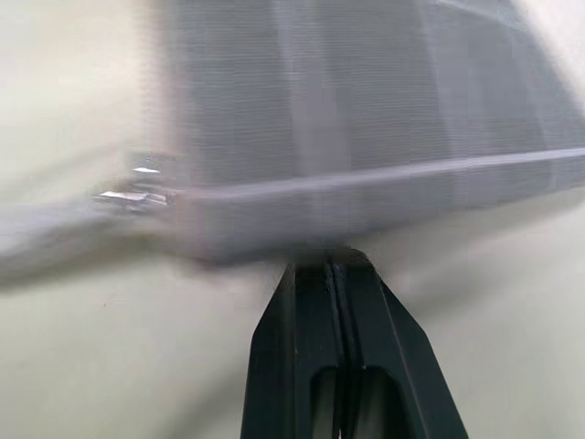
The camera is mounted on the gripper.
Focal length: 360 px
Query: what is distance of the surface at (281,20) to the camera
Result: around 0.083 m
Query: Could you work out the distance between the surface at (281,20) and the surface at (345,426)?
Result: around 0.085 m
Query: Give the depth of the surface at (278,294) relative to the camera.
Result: around 0.069 m
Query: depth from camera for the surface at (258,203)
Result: around 0.069 m
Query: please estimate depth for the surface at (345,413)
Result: around 0.062 m
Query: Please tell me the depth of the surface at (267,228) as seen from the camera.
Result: around 0.069 m
